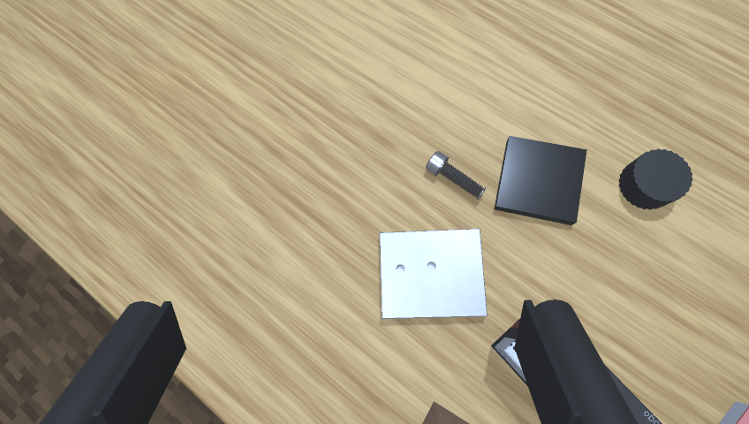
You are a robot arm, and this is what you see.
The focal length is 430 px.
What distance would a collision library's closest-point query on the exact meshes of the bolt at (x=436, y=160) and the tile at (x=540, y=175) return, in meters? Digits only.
0.009
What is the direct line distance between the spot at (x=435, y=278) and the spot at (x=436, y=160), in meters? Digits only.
0.079
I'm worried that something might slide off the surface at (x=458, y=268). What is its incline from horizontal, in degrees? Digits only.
0
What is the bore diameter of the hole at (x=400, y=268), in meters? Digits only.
0.006
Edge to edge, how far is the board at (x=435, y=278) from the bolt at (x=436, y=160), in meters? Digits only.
0.020
